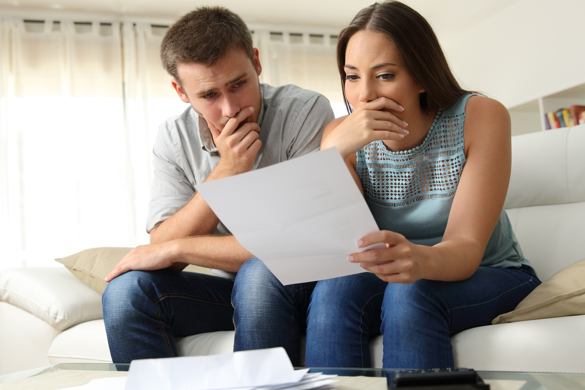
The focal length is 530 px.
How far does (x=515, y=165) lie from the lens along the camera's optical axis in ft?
5.41

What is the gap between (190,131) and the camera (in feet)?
5.27

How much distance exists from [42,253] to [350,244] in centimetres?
336

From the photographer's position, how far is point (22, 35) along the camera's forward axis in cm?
374

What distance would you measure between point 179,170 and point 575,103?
8.76ft

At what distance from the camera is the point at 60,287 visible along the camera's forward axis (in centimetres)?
170

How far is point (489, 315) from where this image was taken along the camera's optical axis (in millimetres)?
1028

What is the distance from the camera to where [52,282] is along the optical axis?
173cm

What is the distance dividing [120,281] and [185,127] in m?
0.54

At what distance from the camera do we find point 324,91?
4.50 metres

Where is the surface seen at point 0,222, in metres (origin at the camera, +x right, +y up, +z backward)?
(-1.97, -0.18, -3.53)

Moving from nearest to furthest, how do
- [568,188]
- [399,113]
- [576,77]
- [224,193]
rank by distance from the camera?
1. [224,193]
2. [399,113]
3. [568,188]
4. [576,77]

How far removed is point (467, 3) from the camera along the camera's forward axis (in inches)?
157

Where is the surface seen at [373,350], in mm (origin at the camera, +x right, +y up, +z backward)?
(157, -302, -1051)

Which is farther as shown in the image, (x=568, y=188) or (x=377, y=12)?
(x=568, y=188)

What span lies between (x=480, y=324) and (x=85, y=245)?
3.27 meters

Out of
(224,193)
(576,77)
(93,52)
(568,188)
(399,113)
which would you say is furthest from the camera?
(93,52)

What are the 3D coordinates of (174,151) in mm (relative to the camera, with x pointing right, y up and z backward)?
(-356, 130, -1591)

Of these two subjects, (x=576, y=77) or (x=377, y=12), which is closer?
(x=377, y=12)

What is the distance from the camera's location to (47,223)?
12.0ft

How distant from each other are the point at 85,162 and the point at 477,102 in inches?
127

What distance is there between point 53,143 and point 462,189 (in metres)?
3.37
